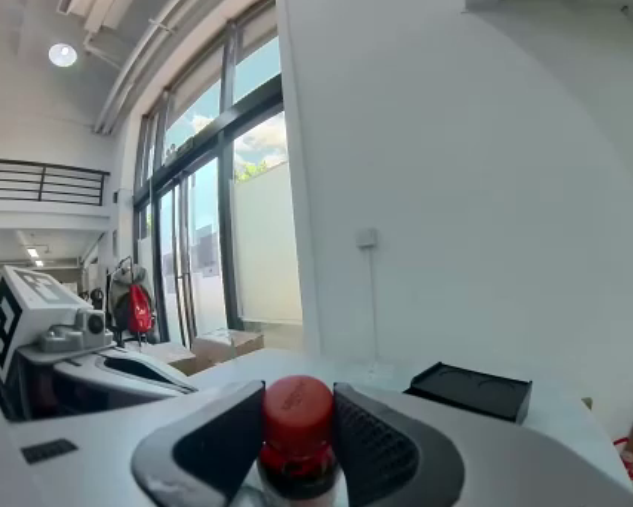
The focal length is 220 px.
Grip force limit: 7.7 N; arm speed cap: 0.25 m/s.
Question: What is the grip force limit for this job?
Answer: The grip force limit is 7.7 N.

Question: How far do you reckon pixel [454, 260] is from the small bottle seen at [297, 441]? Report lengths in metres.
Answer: Approximately 0.93 m

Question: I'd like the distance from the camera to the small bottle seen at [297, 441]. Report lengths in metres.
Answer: Approximately 0.08 m

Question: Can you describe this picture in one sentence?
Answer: A gripper holds a red-capped bottle over a white surface in a bright, high-ceilinged room with tall dark-framed windows and a black tray nearby.

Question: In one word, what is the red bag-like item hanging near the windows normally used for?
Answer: Carrying

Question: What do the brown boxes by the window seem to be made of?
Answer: They seem to be made of cardboard.

